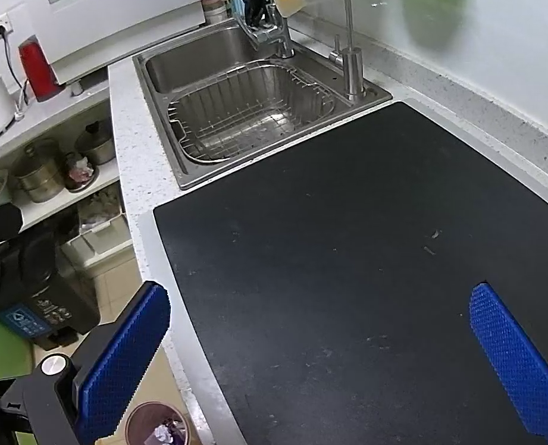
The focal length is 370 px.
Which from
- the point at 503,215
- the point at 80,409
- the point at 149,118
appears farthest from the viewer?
the point at 149,118

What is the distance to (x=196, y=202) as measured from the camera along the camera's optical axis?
1.676 ft

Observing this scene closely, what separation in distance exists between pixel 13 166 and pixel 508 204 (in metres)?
1.720

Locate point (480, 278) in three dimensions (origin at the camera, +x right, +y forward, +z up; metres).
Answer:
(0.219, 0.346, -0.066)

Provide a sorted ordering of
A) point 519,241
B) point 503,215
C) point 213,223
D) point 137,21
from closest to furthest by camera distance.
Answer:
point 519,241, point 503,215, point 213,223, point 137,21

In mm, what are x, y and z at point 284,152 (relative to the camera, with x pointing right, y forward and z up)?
(16, 550, 107)

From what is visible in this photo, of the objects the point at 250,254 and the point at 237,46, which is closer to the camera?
the point at 250,254

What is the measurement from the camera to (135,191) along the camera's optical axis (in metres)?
0.557

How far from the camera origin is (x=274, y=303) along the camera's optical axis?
1.261 feet

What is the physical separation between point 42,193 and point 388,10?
1.403 meters

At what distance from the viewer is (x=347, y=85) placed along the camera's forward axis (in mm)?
618

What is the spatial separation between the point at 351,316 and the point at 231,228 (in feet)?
0.633

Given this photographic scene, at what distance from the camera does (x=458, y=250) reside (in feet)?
1.237

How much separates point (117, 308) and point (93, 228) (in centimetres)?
34.7

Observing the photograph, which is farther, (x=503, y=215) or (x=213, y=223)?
(x=213, y=223)

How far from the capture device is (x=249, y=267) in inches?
16.62

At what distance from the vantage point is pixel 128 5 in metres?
0.913

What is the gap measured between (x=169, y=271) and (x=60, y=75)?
0.950 m

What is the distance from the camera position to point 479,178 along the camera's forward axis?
0.440m

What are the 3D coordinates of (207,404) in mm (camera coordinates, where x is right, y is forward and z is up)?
(-69, 322, -178)

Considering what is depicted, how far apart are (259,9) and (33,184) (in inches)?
43.15

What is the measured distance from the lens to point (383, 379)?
0.305 m

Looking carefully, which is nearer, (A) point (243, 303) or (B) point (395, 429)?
(B) point (395, 429)
